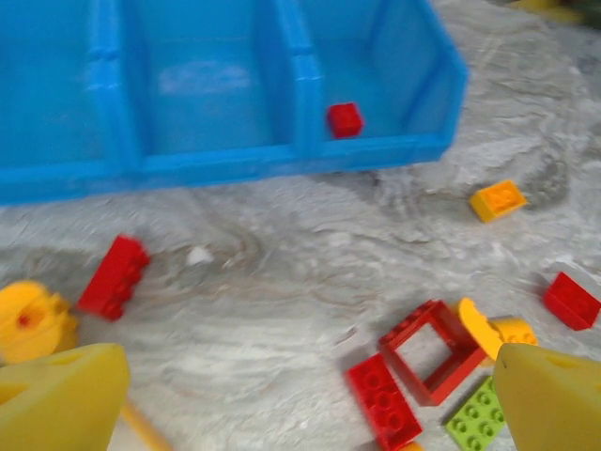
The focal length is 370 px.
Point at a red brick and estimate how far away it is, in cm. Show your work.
Pixel: (384, 399)
Edges: (365, 414), (401, 394)
Size in the image = √((401 - 365)² + (414 - 394)²) = 41 px
True size ≈ 3.3 cm
Distance = focal length × true size / size in the image = 370 × 3.3 / 41 = 29.8 cm
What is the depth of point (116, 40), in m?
0.278
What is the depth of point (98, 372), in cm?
8.2
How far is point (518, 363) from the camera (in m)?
0.083
